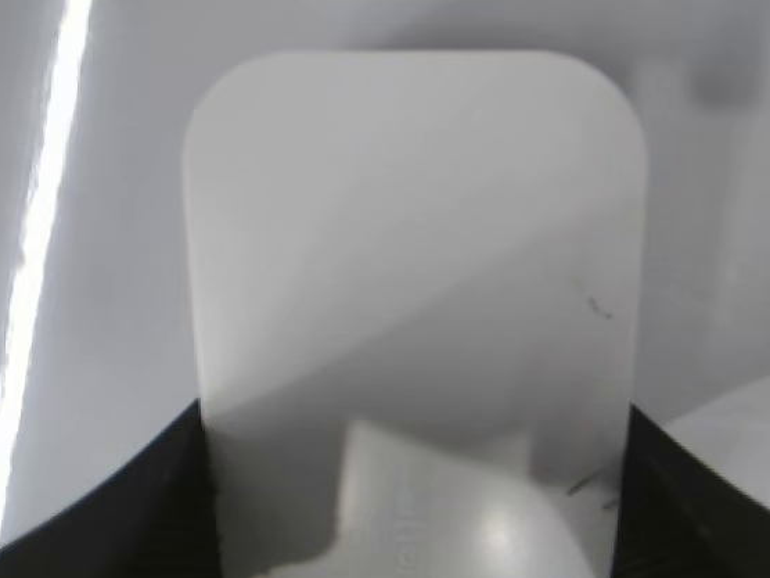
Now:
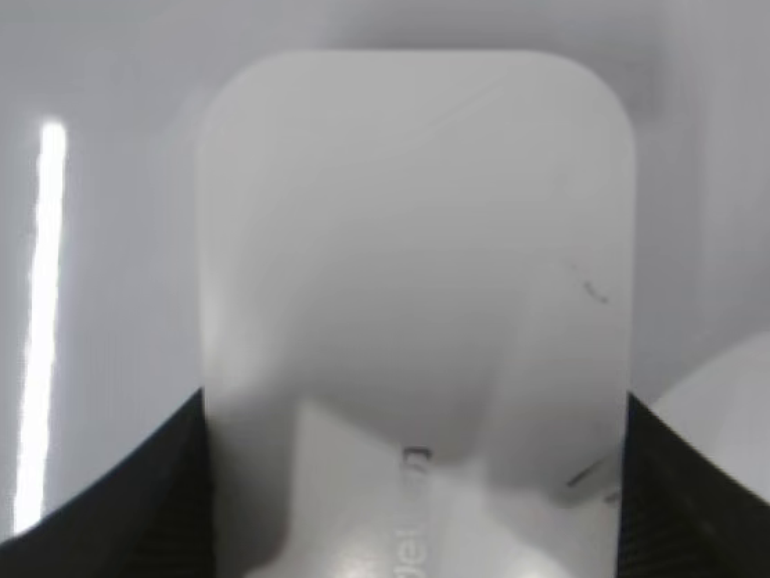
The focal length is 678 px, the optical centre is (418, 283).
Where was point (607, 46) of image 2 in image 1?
out of view
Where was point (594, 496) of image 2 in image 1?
moved
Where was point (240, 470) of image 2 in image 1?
moved
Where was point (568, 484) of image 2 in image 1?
moved
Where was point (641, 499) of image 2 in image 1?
on the gripper
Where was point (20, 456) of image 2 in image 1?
out of view
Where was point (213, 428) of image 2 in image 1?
on the gripper
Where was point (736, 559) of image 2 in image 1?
on the gripper
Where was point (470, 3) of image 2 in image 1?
out of view
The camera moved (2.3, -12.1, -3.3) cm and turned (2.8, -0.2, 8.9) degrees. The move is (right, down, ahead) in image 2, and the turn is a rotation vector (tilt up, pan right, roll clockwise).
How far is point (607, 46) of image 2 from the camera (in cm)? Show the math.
Same point in image 1: out of view, so can't triangulate
Depth by eye: about 12.2 cm
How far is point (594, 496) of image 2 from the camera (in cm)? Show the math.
Same point in image 1: it moved, so can't triangulate
Depth by eye: about 9.9 cm
